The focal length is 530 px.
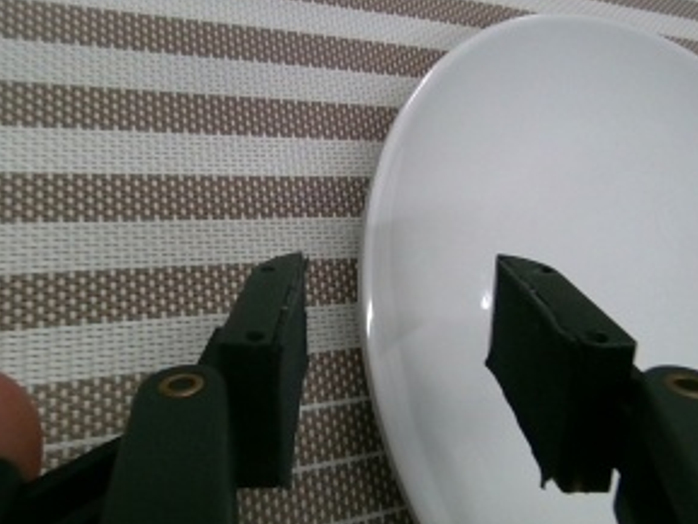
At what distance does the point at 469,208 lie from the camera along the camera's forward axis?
0.492 ft

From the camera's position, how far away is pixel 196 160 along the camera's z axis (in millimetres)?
129

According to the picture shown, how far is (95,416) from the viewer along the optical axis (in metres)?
0.105

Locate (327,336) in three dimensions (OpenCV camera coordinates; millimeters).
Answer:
(-5, 18, 127)

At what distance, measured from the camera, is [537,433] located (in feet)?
0.267

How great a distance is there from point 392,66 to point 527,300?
101 millimetres

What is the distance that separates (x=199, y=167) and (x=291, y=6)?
0.199 ft

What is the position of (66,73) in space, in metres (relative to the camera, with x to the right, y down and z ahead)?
(-0.066, -0.044, 0.124)

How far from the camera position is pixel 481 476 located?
12.7cm

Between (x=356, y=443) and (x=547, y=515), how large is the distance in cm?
5.1

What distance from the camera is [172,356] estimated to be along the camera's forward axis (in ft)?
0.372

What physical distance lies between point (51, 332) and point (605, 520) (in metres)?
0.133

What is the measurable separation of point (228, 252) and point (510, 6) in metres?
0.142

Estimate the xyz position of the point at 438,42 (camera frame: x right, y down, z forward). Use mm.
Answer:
(29, -72, 171)

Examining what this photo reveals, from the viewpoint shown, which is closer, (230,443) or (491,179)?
(230,443)

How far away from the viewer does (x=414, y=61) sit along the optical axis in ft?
0.538

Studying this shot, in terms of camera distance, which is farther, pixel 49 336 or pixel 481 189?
pixel 481 189

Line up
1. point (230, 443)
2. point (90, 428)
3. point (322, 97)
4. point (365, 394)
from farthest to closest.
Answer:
1. point (322, 97)
2. point (365, 394)
3. point (90, 428)
4. point (230, 443)

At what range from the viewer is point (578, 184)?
0.563 ft

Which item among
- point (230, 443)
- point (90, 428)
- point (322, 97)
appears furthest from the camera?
point (322, 97)

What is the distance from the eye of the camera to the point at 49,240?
112mm

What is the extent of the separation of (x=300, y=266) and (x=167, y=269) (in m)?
0.038

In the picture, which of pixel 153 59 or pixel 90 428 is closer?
pixel 90 428
